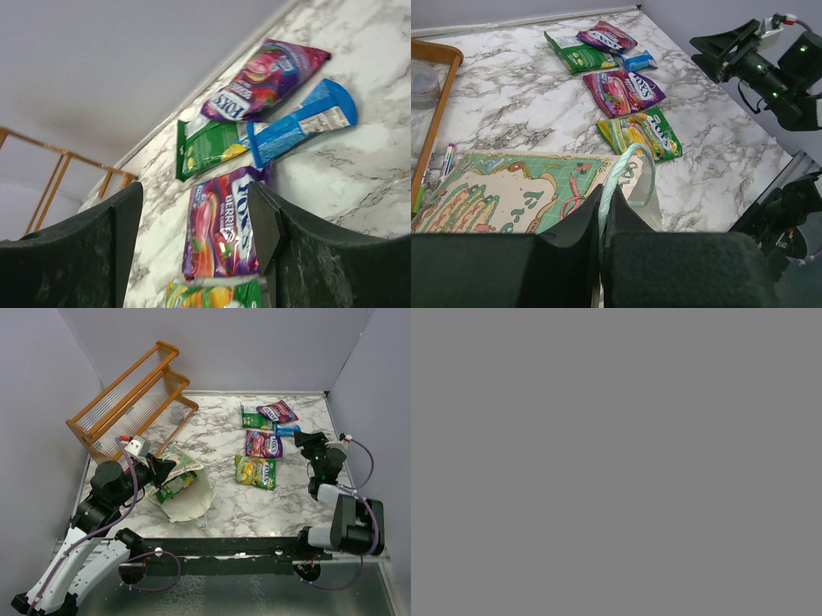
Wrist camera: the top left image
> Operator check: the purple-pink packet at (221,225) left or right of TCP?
right
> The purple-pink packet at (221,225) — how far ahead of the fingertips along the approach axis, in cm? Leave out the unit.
4.4
